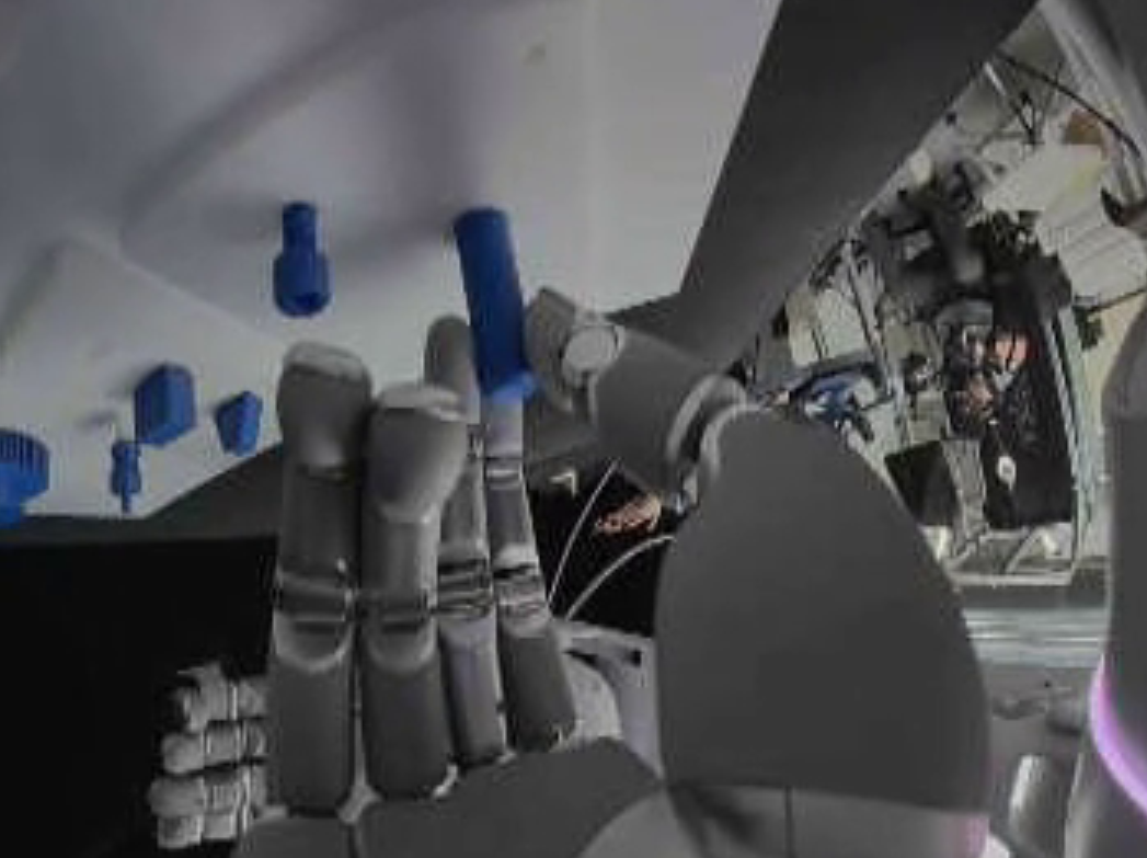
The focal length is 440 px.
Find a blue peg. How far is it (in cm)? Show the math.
Pixel: (491, 304)
Edges: (479, 207), (509, 393)
Size in pixels = sqrt((509 - 479)**2 + (393 - 207)**2) = 188 px
Real size ~ 4.4 cm
Depth = focal length * real size / size in pixels = 440 * 4.4 / 188 = 10.3 cm
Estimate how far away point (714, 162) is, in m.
0.130
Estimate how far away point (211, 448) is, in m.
0.189
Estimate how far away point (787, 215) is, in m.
0.175
